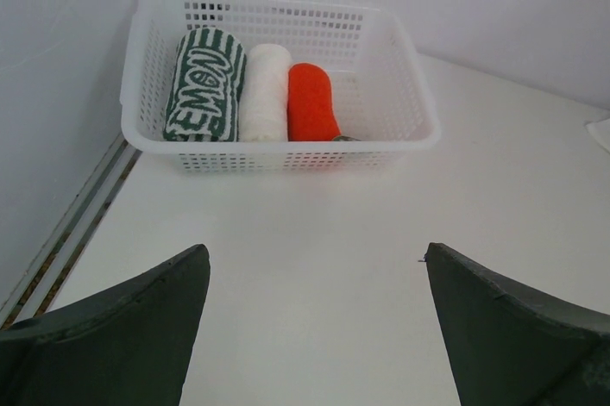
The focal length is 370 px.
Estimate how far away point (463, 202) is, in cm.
51.4
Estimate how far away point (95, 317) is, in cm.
7.9
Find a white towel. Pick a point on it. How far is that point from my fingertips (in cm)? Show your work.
Where the fingertips would meet: at (318, 252), depth ≈ 14.9 cm
White towel: at (262, 107), depth ≈ 44.0 cm
Ahead = object depth − fingertip depth = 44.0 − 14.9 = 29.1 cm
Right of the fingertips ≈ -6.9 cm
Down from the fingertips ≈ -13.8 cm
Straight-line distance = √(ahead² + right² + down²) = √(29.1² + (-6.9)² + (-13.8)²) = 32.9 cm
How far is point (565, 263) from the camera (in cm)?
49.4
